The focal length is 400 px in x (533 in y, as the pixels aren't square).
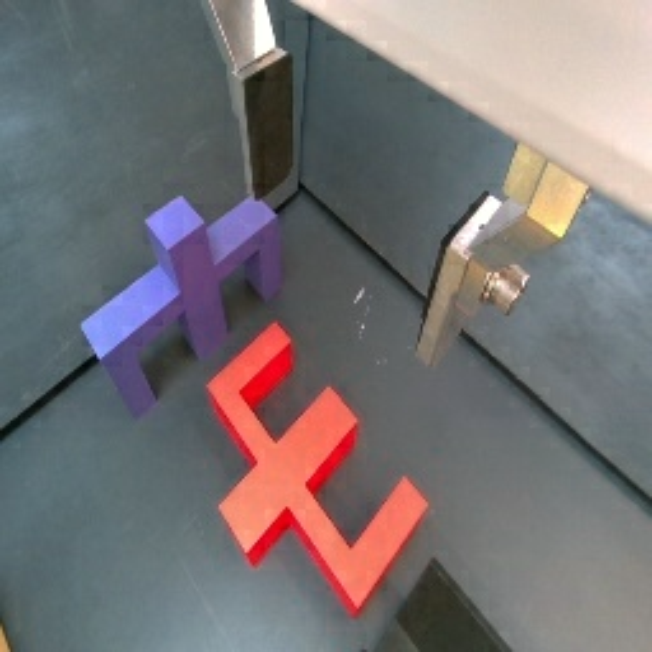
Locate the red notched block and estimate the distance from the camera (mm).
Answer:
(306,472), 268 mm

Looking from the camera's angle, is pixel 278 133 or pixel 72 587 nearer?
pixel 278 133

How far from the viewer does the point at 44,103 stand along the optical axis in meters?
0.311

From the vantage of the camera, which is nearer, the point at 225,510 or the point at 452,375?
the point at 225,510

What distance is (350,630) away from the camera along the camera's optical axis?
25.1 centimetres

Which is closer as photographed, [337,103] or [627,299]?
[627,299]

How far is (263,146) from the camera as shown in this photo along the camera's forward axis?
0.443 feet

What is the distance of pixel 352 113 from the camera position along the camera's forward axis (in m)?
0.413

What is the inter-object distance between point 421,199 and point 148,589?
0.322 meters

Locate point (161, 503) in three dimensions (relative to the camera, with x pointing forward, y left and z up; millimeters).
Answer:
(288, 113, -95)

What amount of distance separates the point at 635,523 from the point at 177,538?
0.325 meters

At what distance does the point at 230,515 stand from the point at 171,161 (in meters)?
0.246

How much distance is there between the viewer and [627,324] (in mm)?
288

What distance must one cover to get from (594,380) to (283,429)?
0.783 ft

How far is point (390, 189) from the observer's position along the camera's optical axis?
388 mm

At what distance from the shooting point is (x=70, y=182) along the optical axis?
1.057ft

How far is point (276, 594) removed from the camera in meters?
0.260

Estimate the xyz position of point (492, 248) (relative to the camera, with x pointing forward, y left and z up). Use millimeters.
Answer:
(102, -45, 16)
